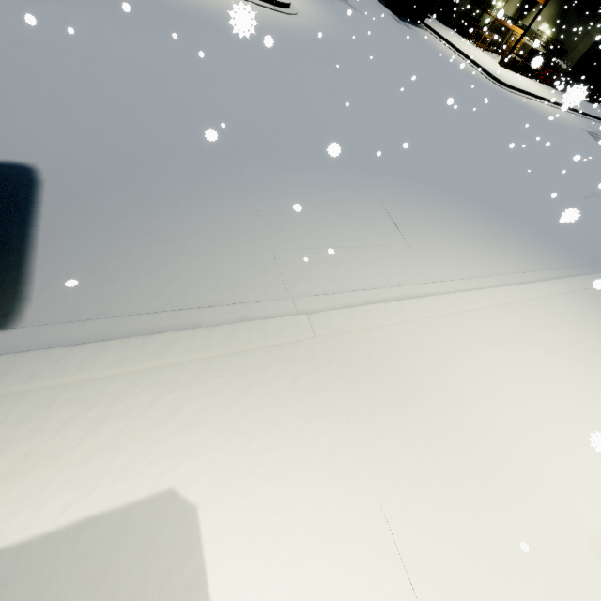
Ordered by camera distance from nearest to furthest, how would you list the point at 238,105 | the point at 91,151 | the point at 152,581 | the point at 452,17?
the point at 152,581, the point at 91,151, the point at 238,105, the point at 452,17

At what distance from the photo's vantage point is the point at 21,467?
2.28 m

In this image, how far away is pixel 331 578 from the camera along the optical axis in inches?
98.0

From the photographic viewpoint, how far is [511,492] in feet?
11.3

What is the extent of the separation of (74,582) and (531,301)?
7.45 metres

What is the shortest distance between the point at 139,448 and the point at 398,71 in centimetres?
1737

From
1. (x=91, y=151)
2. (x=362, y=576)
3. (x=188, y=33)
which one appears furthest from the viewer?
(x=188, y=33)

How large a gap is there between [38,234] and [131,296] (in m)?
1.40

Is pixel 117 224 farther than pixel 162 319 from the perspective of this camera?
Yes

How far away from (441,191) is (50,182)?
8354 mm

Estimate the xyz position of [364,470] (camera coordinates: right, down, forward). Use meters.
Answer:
(0.66, 1.73, 3.07)

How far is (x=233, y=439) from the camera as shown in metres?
2.84

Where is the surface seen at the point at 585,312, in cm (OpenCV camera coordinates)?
(603, 25, 636)

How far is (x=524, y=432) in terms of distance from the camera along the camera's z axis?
4.02 m

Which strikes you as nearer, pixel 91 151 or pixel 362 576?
pixel 362 576

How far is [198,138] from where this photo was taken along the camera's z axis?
5.86 metres

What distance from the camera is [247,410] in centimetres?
303

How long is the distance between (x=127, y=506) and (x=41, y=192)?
4.05 meters

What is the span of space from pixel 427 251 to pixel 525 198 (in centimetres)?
640

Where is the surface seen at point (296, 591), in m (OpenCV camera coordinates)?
(-0.03, 2.30, 2.38)

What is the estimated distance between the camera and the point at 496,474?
352 cm

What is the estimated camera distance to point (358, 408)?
11.3ft

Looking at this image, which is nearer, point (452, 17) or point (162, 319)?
point (162, 319)
